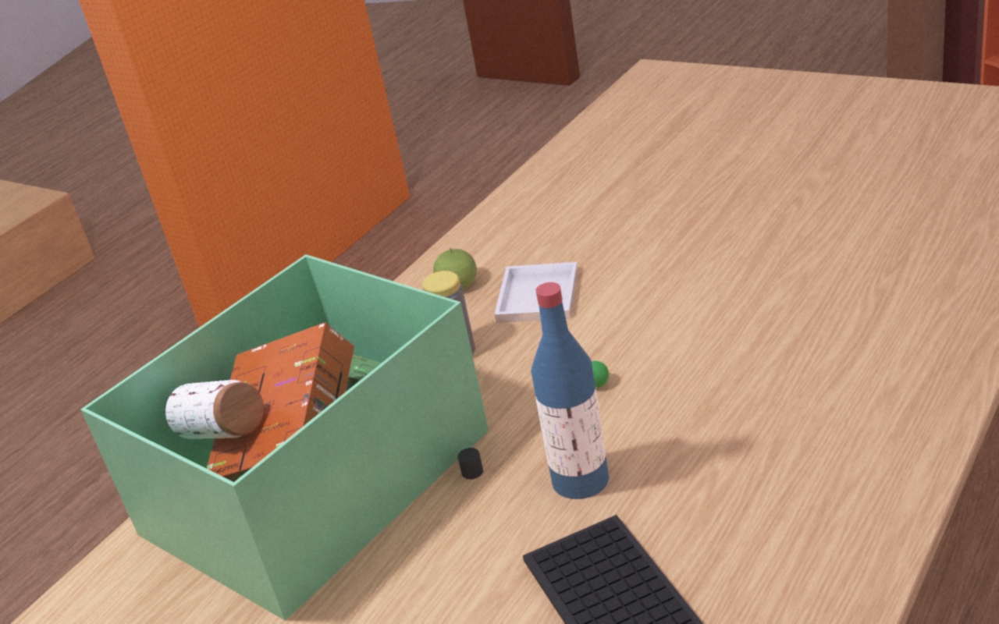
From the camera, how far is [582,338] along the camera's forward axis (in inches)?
72.44

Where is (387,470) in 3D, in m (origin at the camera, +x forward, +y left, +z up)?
(1.535, 0.144, -0.204)

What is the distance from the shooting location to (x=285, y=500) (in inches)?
55.15

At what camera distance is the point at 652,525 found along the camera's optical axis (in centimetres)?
148.3

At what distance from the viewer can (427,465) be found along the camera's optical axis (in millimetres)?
1597

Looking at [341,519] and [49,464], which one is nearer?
[341,519]

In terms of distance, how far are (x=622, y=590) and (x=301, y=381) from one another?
48.3 centimetres

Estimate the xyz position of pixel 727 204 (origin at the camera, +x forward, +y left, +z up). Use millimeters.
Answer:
(2104, -402, 189)

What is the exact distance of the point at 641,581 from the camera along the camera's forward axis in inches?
54.58

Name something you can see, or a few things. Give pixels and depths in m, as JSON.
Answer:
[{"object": "tray", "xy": [524, 286], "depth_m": 1.985}, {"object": "cap", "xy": [470, 463], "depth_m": 1.594}]

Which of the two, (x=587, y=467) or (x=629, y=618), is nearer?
(x=629, y=618)

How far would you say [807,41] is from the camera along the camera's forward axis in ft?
13.811

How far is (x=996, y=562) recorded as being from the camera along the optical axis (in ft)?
7.048

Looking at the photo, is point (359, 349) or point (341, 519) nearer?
point (341, 519)

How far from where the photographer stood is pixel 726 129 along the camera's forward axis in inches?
92.47

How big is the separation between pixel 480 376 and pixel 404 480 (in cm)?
28.1

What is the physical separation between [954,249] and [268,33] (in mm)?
1884

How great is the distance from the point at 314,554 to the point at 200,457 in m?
0.301
